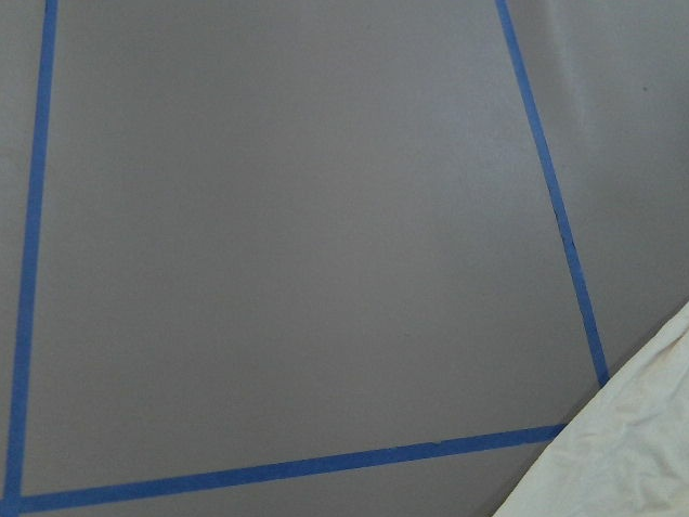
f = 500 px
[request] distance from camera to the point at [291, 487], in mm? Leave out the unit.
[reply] 325
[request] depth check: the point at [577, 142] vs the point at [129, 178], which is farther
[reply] point at [577, 142]
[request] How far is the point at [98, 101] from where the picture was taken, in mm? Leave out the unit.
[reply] 396
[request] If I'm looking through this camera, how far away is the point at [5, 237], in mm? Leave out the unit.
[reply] 355
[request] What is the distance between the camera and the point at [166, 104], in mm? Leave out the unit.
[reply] 402
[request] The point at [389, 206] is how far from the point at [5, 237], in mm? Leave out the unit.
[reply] 278
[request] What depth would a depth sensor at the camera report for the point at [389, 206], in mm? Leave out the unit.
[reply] 397
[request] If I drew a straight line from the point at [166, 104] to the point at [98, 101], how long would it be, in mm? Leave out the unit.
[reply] 52
